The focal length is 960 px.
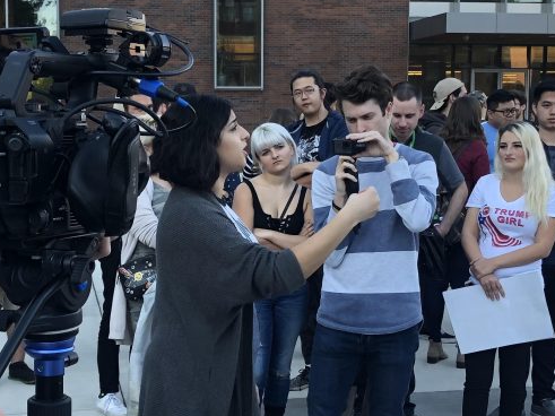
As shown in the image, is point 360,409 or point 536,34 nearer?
point 360,409

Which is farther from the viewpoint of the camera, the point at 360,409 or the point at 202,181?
the point at 360,409

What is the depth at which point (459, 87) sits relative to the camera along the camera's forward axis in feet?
28.2

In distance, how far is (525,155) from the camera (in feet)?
17.0

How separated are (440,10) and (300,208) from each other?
20.7 meters

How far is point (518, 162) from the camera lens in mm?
5188

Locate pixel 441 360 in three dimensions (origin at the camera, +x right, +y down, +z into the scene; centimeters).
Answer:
(120, 113, 717)

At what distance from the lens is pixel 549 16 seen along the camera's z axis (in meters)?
24.0

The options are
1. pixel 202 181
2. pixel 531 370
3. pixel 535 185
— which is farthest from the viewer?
pixel 531 370

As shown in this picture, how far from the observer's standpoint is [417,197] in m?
4.01

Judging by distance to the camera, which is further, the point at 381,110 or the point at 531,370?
the point at 531,370

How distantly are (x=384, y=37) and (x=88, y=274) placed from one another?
23.1 metres

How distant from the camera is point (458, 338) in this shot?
4819mm

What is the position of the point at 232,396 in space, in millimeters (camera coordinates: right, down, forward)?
(-140, 578, 2925)

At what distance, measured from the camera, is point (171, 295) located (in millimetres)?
2914

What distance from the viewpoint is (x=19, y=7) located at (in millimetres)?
22599

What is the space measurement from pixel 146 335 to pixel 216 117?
1331 mm

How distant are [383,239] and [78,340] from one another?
419 cm

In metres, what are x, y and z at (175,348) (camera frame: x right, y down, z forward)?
(-0.31, 0.43, 2.90)

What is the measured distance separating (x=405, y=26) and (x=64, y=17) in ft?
75.7

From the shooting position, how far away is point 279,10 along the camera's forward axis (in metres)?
23.6

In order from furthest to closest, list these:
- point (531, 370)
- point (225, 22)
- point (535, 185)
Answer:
point (225, 22), point (531, 370), point (535, 185)

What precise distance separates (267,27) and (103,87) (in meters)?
21.9
